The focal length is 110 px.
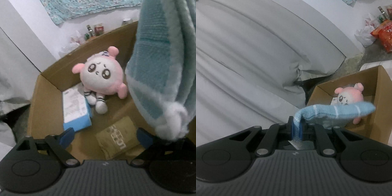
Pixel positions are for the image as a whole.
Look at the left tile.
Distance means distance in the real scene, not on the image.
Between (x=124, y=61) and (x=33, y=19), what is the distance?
1.187m

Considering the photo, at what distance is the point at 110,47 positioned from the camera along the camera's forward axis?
244mm

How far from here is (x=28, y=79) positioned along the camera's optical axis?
109.5 centimetres

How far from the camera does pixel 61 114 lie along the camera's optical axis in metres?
0.282

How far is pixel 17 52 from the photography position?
3.025 feet

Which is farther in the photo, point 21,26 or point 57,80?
point 21,26

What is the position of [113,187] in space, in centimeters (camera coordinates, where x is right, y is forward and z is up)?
(0.7, 4.0, -4.2)

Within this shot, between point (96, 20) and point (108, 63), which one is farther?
point (96, 20)

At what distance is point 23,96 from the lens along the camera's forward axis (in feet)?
3.498

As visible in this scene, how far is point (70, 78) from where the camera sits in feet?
0.996

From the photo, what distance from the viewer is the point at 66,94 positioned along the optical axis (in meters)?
0.322

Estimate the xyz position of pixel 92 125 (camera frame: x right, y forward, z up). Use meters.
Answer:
(-0.012, 0.244, -0.059)

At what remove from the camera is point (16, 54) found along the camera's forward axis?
0.916 m

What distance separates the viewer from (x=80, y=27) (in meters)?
1.346

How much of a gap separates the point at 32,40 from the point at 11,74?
402 millimetres

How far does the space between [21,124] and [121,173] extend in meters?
1.511

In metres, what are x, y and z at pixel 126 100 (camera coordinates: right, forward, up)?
(0.062, 0.241, -0.005)

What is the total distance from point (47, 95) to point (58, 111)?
50 mm

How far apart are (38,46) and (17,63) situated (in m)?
0.290

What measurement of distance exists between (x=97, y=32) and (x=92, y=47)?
1380 mm

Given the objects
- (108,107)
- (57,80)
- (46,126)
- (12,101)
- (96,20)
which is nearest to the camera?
(46,126)

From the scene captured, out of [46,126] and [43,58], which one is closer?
[46,126]

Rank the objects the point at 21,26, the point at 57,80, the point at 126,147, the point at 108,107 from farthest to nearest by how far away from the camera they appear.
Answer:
the point at 21,26 > the point at 57,80 > the point at 108,107 > the point at 126,147
